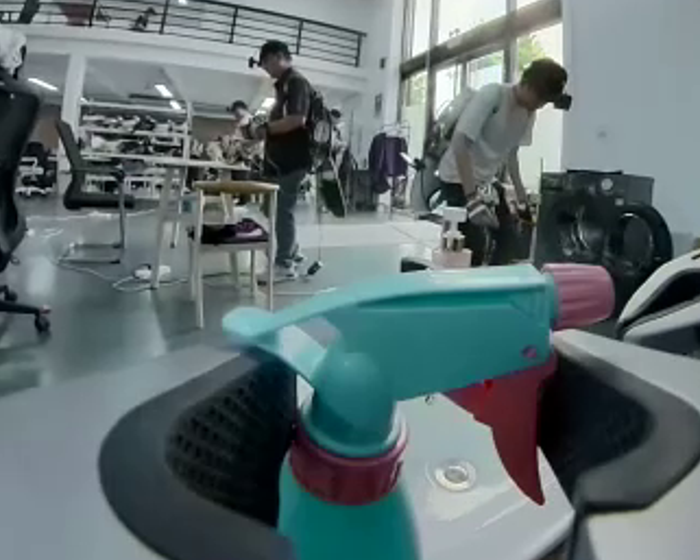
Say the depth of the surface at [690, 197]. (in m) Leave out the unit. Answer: 1.546
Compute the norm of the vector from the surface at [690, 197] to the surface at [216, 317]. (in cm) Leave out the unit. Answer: 315.4
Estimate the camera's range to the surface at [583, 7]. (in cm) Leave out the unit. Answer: 178.1
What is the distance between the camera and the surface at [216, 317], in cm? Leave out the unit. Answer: 180.1
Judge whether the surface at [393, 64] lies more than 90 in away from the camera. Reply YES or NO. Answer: YES
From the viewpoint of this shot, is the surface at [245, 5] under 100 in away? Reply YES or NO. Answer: NO
